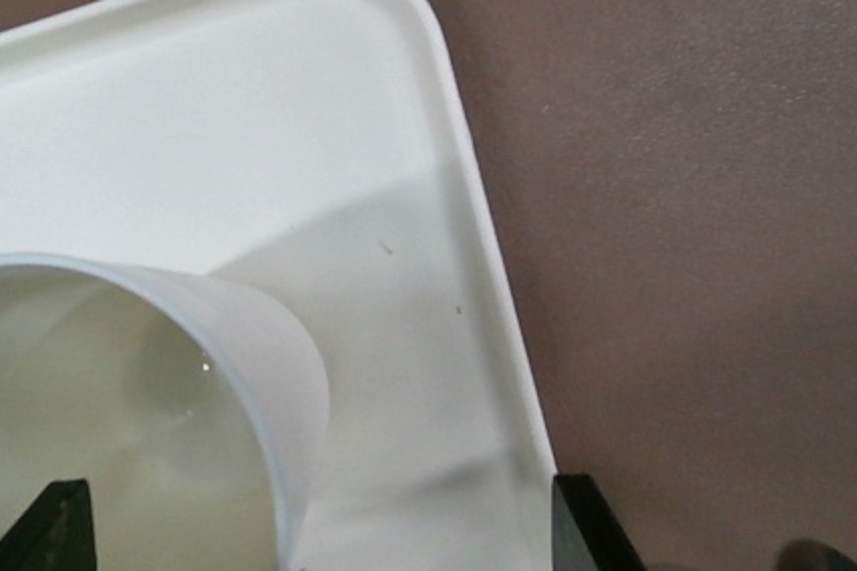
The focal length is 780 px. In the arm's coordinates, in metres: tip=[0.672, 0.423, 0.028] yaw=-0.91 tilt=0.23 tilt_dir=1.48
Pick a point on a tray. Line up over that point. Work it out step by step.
Tray: at (244, 117)
Where the gripper would land: (321, 489)
Error right in the image ≈ -0.024 m
Error up in the image ≈ 0.083 m
Image right, in the arm's axes = (cos(yaw), sin(yaw)) = (cos(-0.91), sin(-0.91)) = (0.614, -0.790)
Image up, in the arm's axes = (-sin(yaw), cos(yaw)) = (0.790, 0.614)
Move = error right × image right + error up × image up = -0.024 × (0.614, -0.790) + 0.083 × (0.790, 0.614) = (0.051, 0.070) m
New position = tip + move = (0.672, 0.423) + (0.051, 0.070) = (0.723, 0.493) m
Distance to move = √(0.051² + 0.070²) = 0.087 m
Lined up before moving (within 0.02 m)? 0.087 ≥ 0.02, so no
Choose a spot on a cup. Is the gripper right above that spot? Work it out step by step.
Cup: at (17, 372)
Where the gripper would land: (321, 489)
Error right in the image ≈ -0.059 m
Error up in the image ≈ 0.027 m
Image right, in the arm's axes = (cos(yaw), sin(yaw)) = (cos(-0.91), sin(-0.91)) = (0.614, -0.790)
Image up, in the arm's axes = (-sin(yaw), cos(yaw)) = (0.790, 0.614)
Move = error right × image right + error up × image up = -0.059 × (0.614, -0.790) + 0.027 × (0.790, 0.614) = (-0.015, 0.063) m
New position = tip + move = (0.672, 0.423) + (-0.015, 0.063) = (0.657, 0.486) m
Distance to move = √((-0.015)² + 0.063²) = 0.065 m
Lined up (within 0.02 m)? 0.065 ≥ 0.02, so no
